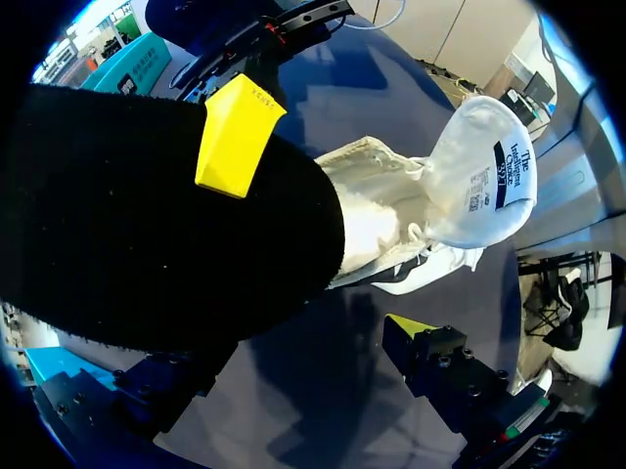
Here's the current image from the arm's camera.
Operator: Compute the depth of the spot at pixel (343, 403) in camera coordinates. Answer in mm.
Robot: Its depth is about 169 millimeters.
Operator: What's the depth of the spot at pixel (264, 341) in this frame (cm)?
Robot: Maybe 18.4 centimeters.
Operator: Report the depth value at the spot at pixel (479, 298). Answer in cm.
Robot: That's 19.7 centimeters.
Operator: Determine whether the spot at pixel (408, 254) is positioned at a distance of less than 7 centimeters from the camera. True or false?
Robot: false
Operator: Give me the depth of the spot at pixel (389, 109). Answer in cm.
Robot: About 25.7 centimeters from the camera.
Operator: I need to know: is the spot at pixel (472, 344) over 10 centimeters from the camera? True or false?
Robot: true
